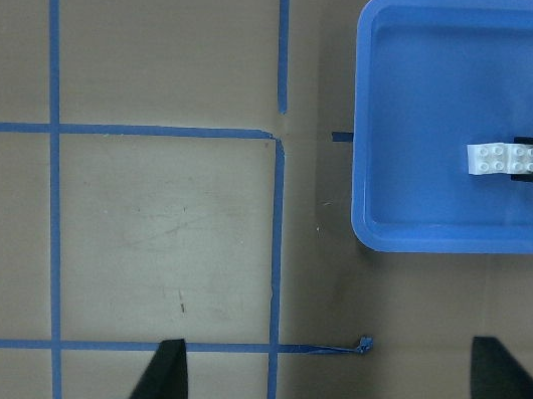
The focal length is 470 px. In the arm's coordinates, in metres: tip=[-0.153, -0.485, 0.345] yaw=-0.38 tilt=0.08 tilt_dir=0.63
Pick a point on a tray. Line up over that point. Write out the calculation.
Tray: at (459, 70)
Where the gripper would land: (295, 214)
Gap right in the picture ≈ 0.181 m
Gap up in the picture ≈ 0.153 m
Picture right, in the arm's axes = (cos(yaw), sin(yaw)) = (cos(-0.38), sin(-0.38)) = (0.929, -0.371)
Picture up, in the arm's axes = (-sin(yaw), cos(yaw)) = (0.371, 0.929)
Move = gap right × picture right + gap up × picture up = 0.181 × (0.929, -0.371) + 0.153 × (0.371, 0.929) = (0.225, 0.075) m
New position = tip + move = (-0.153, -0.485) + (0.225, 0.075) = (0.072, -0.410) m
Distance to move = √(0.225² + 0.075²) = 0.237 m
Lined up already (within 0.02 m)? 0.237 ≥ 0.02, so no
